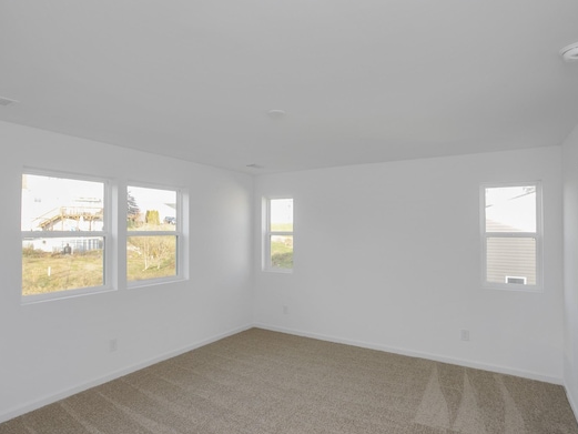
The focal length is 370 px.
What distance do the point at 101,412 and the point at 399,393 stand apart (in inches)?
107

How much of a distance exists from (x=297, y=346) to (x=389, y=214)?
84.4 inches

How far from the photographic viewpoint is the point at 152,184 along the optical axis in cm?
439

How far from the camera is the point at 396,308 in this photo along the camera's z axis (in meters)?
4.76

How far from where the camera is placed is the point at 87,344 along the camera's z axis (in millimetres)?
3601

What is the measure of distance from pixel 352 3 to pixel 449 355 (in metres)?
4.19

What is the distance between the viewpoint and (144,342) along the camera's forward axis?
419 centimetres

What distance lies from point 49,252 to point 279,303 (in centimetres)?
326

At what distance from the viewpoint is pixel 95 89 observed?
235 cm

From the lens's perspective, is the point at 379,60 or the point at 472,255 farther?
the point at 472,255

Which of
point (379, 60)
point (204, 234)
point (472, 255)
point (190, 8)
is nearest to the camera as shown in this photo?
point (190, 8)

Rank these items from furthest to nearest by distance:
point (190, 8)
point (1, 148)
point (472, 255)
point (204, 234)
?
point (204, 234)
point (472, 255)
point (1, 148)
point (190, 8)

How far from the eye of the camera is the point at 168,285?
4496 millimetres

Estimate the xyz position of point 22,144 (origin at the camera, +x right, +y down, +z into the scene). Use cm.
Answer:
(-229, -62, 315)

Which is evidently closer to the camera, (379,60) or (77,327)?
(379,60)

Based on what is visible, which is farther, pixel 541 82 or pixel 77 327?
pixel 77 327

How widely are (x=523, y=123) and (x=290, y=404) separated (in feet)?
10.3

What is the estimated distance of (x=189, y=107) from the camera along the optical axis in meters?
2.70

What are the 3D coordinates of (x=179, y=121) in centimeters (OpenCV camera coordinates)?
(-91, -79, 306)

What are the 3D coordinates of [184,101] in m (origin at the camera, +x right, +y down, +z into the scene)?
(-0.73, -0.80, 2.58)

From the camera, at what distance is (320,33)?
169 cm

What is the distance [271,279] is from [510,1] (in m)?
4.85

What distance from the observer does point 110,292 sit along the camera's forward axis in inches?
152
